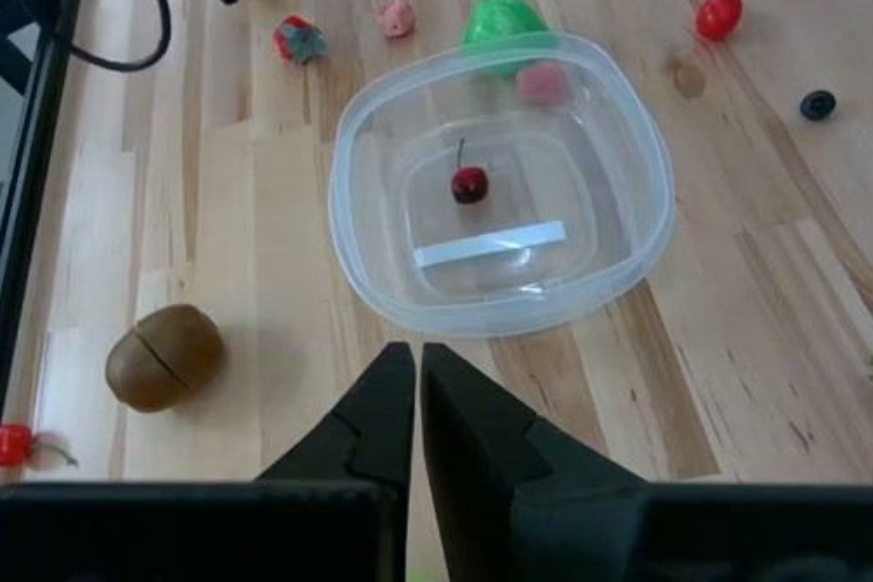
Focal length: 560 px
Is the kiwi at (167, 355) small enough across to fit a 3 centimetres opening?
no
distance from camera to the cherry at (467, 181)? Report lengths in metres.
The camera is 0.337 metres from the cherry at (467, 181).
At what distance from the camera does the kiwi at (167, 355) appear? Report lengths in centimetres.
Looks like 29.9 centimetres.
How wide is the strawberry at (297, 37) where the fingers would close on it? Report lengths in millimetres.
My estimate is 35 millimetres.
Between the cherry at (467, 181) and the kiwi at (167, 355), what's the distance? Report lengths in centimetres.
Close to 19.7 centimetres.
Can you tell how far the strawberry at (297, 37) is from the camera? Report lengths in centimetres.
Depth: 42.2 centimetres.
